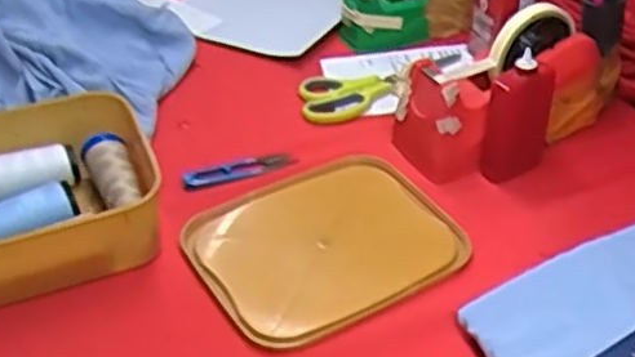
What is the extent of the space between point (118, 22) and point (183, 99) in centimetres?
11.8

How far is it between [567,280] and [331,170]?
0.778ft

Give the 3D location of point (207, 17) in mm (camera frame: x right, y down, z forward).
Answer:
(-121, -178, 958)

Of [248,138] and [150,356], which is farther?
[248,138]

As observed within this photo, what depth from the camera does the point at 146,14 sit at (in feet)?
2.95

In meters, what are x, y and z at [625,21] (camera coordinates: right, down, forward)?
(0.289, -0.148, 0.788)

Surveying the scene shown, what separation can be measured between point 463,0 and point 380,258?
0.37 meters

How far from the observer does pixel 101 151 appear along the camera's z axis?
705 millimetres

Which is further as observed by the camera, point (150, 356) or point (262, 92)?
point (262, 92)

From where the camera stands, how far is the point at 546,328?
56.9 centimetres

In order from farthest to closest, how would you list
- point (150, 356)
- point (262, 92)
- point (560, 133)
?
point (262, 92) > point (560, 133) > point (150, 356)

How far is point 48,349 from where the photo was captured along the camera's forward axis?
59.3 centimetres

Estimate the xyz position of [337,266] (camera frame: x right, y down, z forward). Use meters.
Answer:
(0.016, 0.071, 0.677)

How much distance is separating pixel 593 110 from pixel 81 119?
0.46 m

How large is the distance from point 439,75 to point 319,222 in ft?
0.52

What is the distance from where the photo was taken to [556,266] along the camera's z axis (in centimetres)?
60.6

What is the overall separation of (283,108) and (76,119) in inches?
7.76

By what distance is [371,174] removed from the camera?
731mm

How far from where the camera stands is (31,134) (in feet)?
2.38

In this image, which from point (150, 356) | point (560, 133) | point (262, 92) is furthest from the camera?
point (262, 92)

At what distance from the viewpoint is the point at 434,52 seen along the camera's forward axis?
0.91 metres

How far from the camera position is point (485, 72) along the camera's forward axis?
743mm
